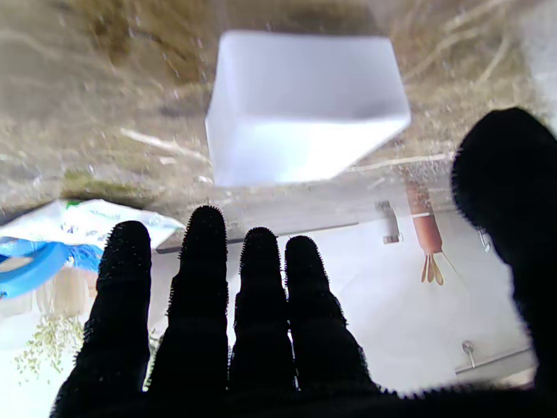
The spot at pixel [500, 42] and the spot at pixel [336, 212]: which one is nearer to the camera?
=> The spot at pixel [500, 42] is the nearer one.
The spot at pixel [398, 265] and the spot at pixel [38, 282]: which one is nearer to the camera?
=> The spot at pixel [38, 282] is the nearer one.
Would you say the spot at pixel [98, 49] sits under 6 centimeters away from the camera?
=> no
I want to know how far the spot at pixel [73, 85] is from the camera. In cm, please.
=> About 9.9 centimeters.
Please report the distance between the lens and the spot at pixel [173, 49]. In cm, please.
=> It's about 9.3 centimeters away.
